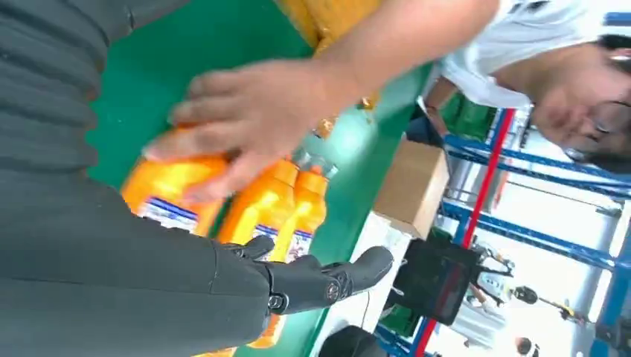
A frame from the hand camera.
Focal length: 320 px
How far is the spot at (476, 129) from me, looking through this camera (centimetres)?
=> 234.2 centimetres.
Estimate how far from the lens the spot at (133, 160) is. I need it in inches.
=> Somewhere near 11.6 inches.
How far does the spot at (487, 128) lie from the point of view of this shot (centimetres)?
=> Approximately 231.4 centimetres.
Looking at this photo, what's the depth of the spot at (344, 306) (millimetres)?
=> 876 millimetres, roughly.
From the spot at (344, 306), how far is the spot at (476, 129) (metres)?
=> Estimated: 1.965 metres.
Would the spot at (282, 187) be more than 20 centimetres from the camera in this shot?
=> Yep
